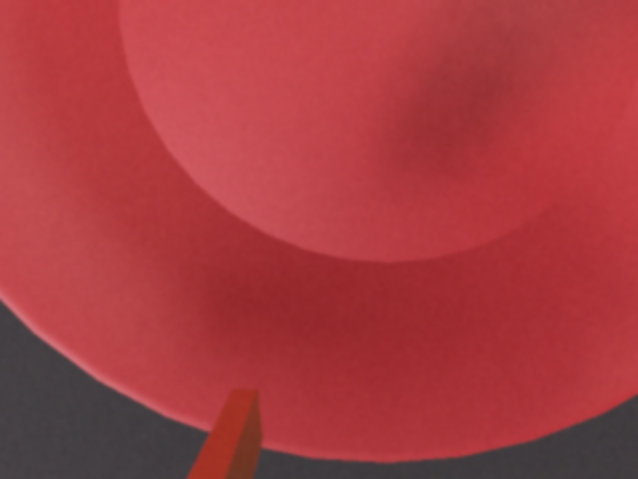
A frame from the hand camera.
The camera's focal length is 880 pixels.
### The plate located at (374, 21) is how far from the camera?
18.0 centimetres

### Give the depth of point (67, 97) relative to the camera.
18.9 centimetres

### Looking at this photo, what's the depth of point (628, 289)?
19.2 centimetres

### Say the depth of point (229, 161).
19.8 centimetres

